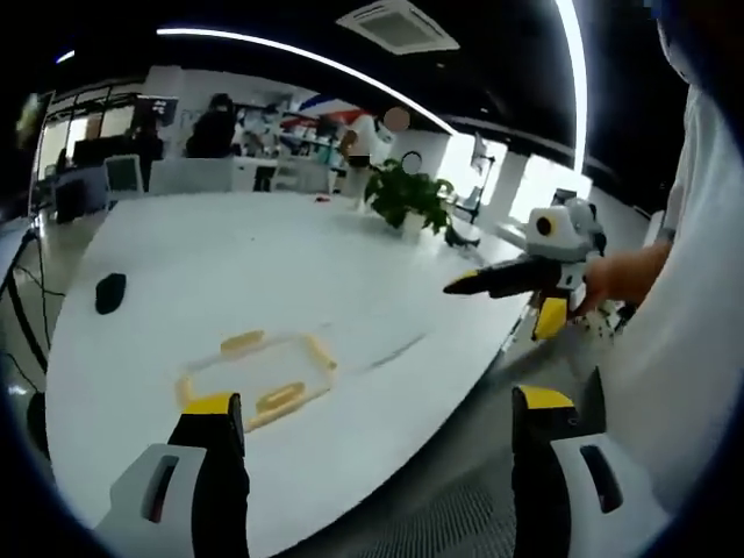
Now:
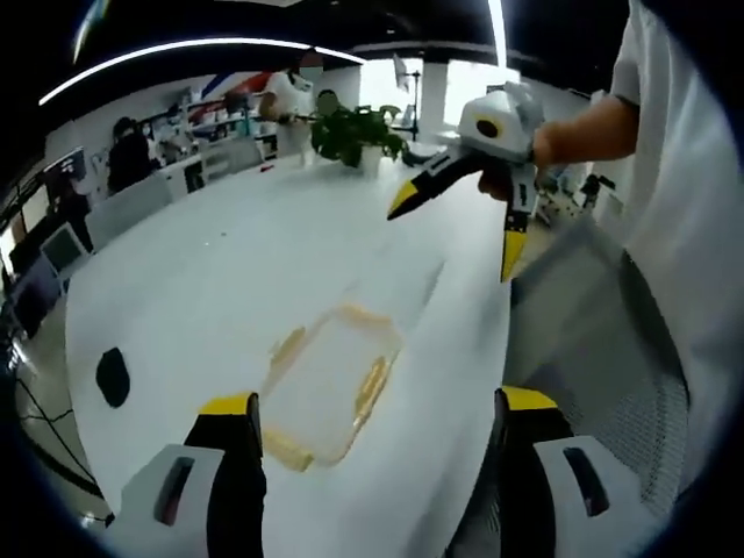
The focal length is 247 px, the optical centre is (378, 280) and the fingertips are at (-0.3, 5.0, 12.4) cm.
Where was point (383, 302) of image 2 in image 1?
[341, 348]
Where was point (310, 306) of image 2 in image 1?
[281, 323]
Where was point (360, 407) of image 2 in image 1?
[261, 411]
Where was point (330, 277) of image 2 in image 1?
[313, 310]
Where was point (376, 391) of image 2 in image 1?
[282, 409]
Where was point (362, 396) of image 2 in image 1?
[264, 403]
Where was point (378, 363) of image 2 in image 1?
[295, 386]
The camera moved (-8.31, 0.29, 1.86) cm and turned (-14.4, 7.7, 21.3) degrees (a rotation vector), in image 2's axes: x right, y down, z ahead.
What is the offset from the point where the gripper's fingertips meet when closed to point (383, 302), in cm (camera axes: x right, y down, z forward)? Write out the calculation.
Match in image 1: (341, 348)
Lens distortion: small
Without the rotation = (341, 348) rotated by (14.4, -7.7, -21.3) degrees = (325, 301)
Disparity in x = 325 - 383 = -58 px
Pixels from centre = 325 - 378 = -53 px
Depth = (focal length * move right - pixels from centre * move ahead) / disparity = (247 * (-8.31) - (-53) * 1.86) / (-58) = (-2052.57 - (-98.58)) / (-58) = -1953.99 / (-58) = 33.7 cm
Right of the camera = (x - centre x) * depth / focal length = (383 - 378) * 33.7 / 247 = 0.7 cm
Down from the camera = (y - centre y) * depth / focal length = (302 - 280) * 33.7 / 247 = 3.0 cm
Offset = (right, down, depth) - fingertips = (0.7, 3.0, 33.7) - (-0.3, 5.0, 12.4) = (1.0, -2.0, 21.3) cm
Is that point where the fingertips would close? no
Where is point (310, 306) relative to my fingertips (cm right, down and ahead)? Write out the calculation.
Match in image 1: (281, 323)
Lens distortion: too large to triangulate
Depth ≈ 32.5 cm
Right of the camera ≈ -9.1 cm
Down from the camera ≈ 3.5 cm
Offset = (right, down, depth) - fingertips = (-9.1, 3.5, 32.5) - (-0.3, 5.0, 12.4) = (-8.8, -1.5, 20.1) cm
Is that point where the fingertips would close? no
